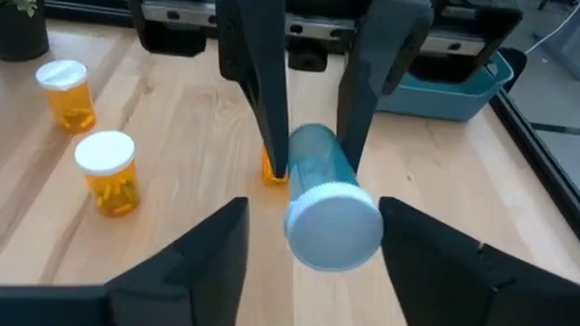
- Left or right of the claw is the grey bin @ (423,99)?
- Right.
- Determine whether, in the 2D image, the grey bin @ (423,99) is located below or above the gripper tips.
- Above.
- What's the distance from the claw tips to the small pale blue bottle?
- Approx. 1.2 cm.
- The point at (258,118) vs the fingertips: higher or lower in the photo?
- Higher.
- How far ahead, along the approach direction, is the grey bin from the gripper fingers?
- Approx. 35.6 cm.
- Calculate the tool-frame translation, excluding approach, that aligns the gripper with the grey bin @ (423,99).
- 17.2 cm right, then 4.9 cm down.
